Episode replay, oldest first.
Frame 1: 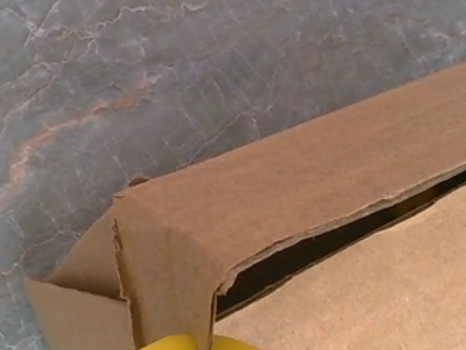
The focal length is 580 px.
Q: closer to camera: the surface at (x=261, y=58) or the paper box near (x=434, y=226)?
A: the paper box near (x=434, y=226)
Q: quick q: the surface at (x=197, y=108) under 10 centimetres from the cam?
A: no
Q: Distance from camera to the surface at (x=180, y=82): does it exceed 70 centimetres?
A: no
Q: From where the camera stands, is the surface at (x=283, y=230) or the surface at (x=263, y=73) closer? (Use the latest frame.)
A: the surface at (x=283, y=230)
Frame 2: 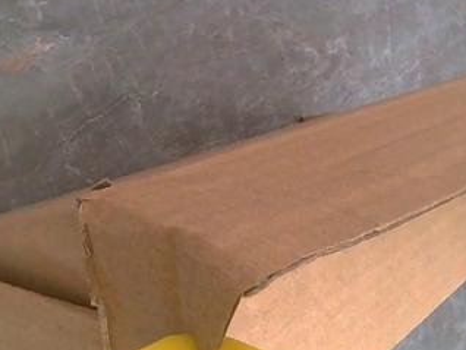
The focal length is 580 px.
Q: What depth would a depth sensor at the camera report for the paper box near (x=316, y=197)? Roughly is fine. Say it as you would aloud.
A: eleven centimetres
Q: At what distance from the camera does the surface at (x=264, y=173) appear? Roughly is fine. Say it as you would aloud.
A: twelve centimetres
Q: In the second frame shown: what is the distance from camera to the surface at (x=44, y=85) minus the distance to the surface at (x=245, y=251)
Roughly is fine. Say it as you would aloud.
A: nineteen centimetres
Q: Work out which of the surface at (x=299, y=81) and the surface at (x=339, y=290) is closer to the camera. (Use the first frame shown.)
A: the surface at (x=339, y=290)
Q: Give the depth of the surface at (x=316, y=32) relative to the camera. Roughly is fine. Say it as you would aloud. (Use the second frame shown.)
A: forty-two centimetres
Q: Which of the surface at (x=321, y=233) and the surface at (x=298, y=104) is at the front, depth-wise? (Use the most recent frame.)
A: the surface at (x=321, y=233)
